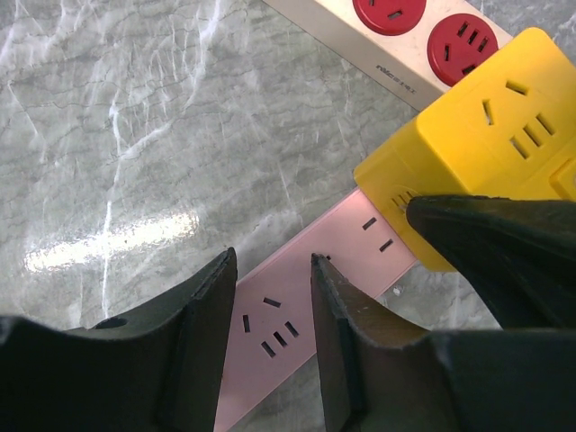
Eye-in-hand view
| the yellow plug sideways correction (cm) | right by 7 |
| the pink power strip distance (gripper tips) (cm) | 3 |
